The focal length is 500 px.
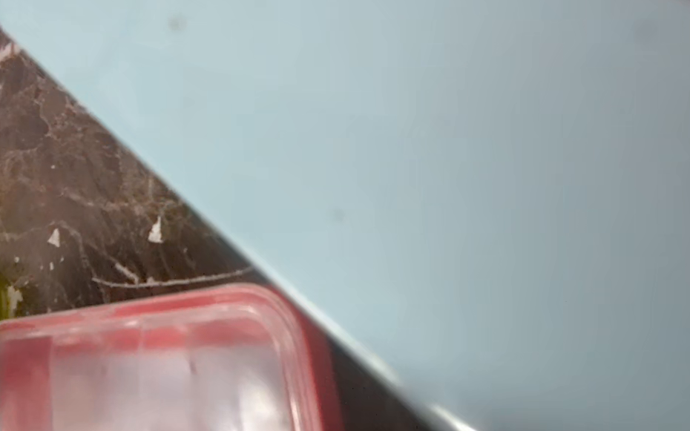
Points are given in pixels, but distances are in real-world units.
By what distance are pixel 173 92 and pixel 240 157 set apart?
0.010 m

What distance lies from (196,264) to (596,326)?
0.335 feet

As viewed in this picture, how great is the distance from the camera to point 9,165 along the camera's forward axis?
0.167 metres

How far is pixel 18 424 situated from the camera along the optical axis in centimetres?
12.6

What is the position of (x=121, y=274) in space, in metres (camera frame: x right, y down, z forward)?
(-0.066, 0.017, 0.139)

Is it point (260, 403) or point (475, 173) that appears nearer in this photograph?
point (475, 173)

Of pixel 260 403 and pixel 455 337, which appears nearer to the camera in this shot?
pixel 455 337

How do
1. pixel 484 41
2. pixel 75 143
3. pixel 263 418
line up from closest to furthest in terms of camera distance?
pixel 484 41 < pixel 263 418 < pixel 75 143

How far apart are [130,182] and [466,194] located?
0.120 meters

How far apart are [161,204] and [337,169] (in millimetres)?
101

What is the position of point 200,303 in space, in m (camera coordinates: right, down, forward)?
(-0.030, 0.017, 0.101)

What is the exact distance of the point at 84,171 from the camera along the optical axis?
0.479 ft

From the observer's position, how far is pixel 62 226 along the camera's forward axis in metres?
0.152

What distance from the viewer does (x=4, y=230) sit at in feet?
0.551

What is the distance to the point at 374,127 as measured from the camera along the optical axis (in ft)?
0.138

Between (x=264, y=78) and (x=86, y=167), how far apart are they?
0.126 m

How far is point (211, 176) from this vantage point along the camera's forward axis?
4.8 cm

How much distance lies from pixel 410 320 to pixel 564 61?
0.066ft

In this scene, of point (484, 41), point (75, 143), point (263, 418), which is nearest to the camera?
point (484, 41)

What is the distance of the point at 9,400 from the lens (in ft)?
0.418

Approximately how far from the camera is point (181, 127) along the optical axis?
4.8 centimetres

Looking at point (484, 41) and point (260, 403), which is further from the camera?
point (260, 403)

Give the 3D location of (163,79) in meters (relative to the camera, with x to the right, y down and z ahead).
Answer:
(-0.019, -0.013, 0.048)
